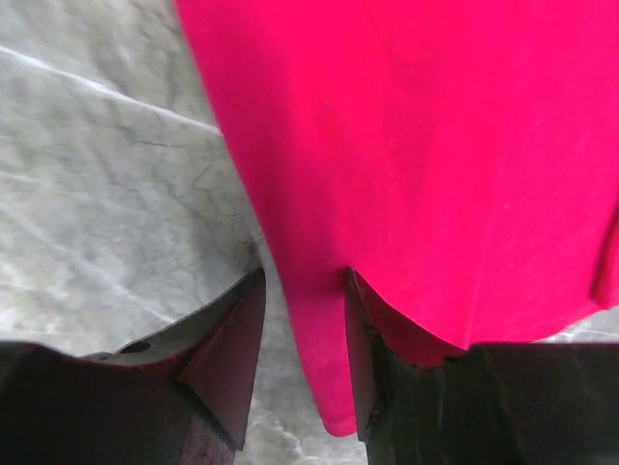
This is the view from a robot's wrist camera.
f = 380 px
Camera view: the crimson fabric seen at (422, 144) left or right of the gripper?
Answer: right
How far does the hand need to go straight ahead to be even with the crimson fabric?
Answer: roughly 2.5 centimetres
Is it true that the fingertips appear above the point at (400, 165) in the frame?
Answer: no
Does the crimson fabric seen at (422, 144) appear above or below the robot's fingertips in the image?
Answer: above
